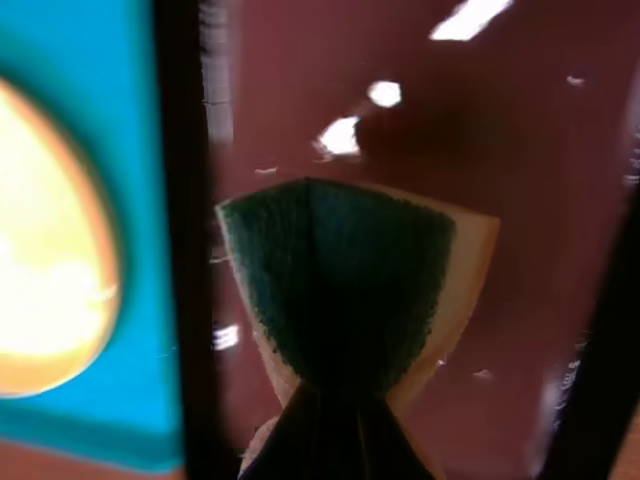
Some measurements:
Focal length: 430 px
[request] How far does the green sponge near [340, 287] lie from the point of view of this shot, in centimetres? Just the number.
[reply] 8.7
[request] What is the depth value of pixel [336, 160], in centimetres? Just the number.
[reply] 18.2
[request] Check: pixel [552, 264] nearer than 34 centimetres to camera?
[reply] Yes
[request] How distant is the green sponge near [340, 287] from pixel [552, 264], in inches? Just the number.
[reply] 5.1
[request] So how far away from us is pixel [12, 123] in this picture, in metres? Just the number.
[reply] 0.205
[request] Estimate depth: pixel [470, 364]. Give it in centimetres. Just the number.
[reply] 20.3
